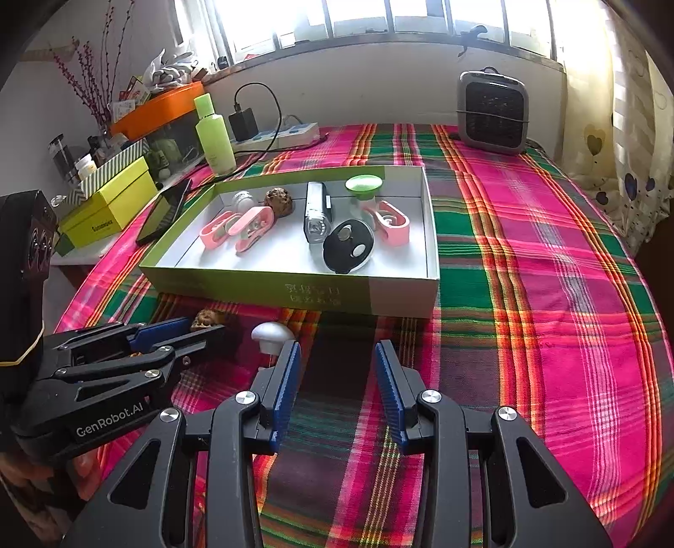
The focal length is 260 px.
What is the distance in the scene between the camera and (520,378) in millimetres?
112

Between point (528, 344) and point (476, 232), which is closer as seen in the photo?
point (528, 344)

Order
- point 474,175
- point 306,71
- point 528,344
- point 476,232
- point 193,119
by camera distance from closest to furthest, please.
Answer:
point 528,344, point 476,232, point 474,175, point 306,71, point 193,119

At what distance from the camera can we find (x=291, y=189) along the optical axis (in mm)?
266

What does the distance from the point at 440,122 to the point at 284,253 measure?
1.773ft

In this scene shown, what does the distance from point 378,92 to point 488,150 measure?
31.5cm

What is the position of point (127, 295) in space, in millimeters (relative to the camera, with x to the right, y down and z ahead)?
(-237, 14, 226)

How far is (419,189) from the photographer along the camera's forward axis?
0.235 metres

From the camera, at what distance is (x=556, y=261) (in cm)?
15.9

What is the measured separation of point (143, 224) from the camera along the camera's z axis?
0.320 m

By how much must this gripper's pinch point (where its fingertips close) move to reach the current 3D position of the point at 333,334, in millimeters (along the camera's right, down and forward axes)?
(-2, -5, 28)

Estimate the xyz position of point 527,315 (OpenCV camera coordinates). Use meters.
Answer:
(0.128, 0.022, 0.137)

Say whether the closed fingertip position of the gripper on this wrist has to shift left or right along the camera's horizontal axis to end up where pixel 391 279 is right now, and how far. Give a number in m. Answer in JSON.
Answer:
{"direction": "right", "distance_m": 0.028}

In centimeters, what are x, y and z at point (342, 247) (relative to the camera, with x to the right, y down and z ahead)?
(0.5, -2.6, 18.5)

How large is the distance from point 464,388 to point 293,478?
101 mm

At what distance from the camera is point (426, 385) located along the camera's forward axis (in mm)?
126

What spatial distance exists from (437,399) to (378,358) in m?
0.038

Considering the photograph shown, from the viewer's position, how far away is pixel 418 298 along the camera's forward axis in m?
0.139

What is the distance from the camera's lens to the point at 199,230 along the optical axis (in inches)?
10.31

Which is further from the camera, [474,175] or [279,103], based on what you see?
[279,103]

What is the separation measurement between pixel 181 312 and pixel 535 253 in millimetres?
303

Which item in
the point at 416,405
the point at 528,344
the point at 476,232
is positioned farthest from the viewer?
the point at 476,232

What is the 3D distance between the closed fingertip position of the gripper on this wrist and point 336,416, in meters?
0.033

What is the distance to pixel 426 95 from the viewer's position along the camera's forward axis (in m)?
0.455

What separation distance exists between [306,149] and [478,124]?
291mm

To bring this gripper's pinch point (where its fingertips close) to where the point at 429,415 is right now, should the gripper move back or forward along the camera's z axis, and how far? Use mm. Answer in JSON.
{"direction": "back", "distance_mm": 58}

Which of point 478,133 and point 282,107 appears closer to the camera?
point 478,133
